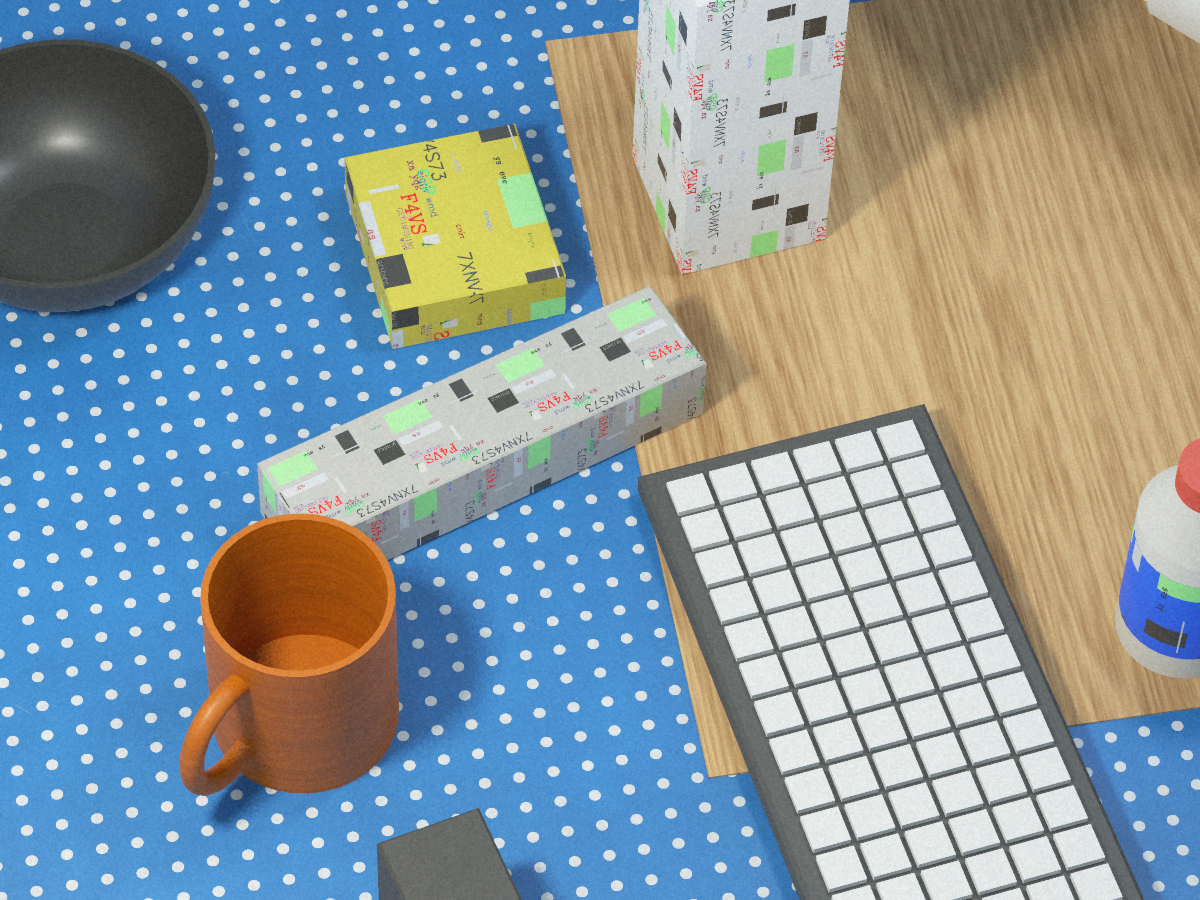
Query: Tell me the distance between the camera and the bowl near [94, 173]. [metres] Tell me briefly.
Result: Depth: 2.02 meters.
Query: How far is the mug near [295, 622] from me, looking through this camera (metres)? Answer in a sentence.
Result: It's about 1.88 meters away.
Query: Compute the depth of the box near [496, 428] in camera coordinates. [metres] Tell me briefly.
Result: Approximately 1.90 meters.
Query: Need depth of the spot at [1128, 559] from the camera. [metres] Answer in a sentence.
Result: The depth is 1.86 meters.
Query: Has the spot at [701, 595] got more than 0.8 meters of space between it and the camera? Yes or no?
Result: Yes
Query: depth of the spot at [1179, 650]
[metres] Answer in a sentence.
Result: The depth is 1.87 meters.
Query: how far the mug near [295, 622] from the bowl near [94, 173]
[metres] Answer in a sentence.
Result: I get 0.26 meters.
